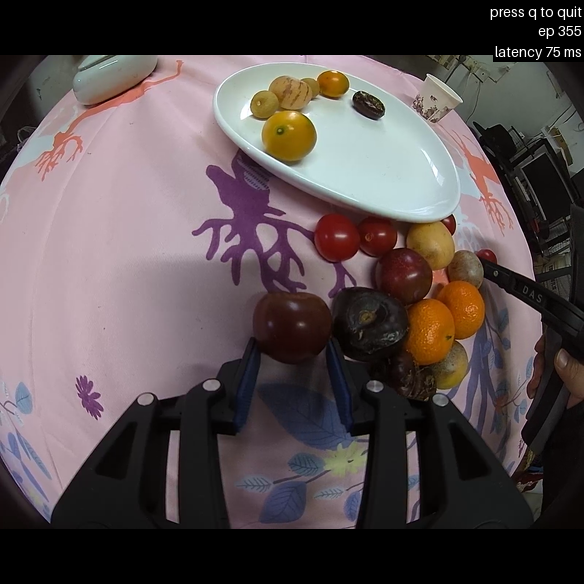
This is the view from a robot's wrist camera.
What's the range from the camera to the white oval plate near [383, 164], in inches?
7.1 inches
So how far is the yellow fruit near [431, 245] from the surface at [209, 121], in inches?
8.7 inches
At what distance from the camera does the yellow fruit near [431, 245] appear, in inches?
5.7 inches
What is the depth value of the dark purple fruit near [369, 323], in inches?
4.6 inches
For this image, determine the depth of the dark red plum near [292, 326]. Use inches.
4.0 inches
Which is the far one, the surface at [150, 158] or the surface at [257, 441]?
the surface at [150, 158]
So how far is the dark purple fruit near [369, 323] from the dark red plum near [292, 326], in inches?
1.8 inches
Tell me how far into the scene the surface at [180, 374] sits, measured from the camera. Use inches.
4.4 inches
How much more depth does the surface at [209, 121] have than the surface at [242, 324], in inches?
1.2 inches
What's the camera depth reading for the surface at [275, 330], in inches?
4.0 inches
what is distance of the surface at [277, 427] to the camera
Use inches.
4.6 inches
